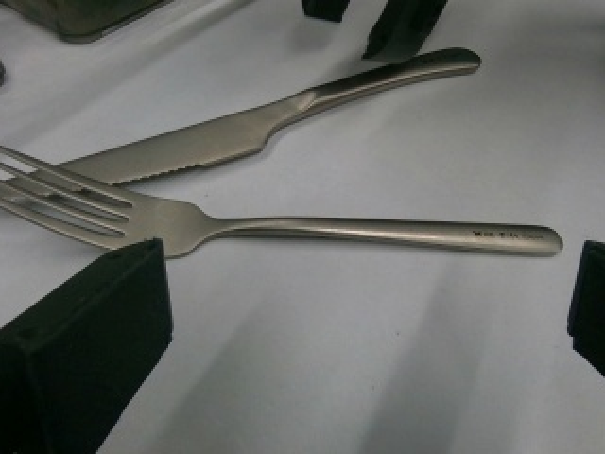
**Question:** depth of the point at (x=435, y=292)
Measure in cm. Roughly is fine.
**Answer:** About 14 cm from the camera.

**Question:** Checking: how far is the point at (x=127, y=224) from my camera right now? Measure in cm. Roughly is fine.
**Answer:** Maybe 13 cm.

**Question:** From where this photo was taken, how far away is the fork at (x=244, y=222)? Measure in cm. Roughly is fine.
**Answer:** 14 cm or so.

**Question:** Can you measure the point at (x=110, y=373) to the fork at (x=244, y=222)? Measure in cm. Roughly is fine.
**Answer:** I get 8 cm.

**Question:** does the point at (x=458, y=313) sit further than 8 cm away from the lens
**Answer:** yes

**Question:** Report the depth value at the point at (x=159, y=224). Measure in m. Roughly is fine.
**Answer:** 0.14 m.

